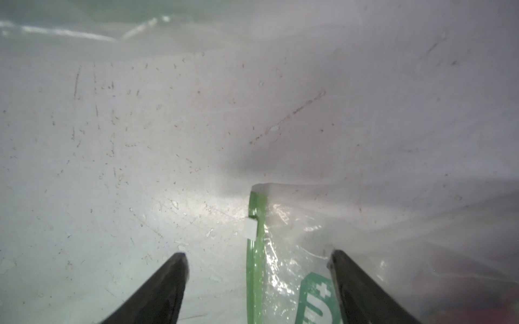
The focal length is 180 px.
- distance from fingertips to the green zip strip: 0.042m
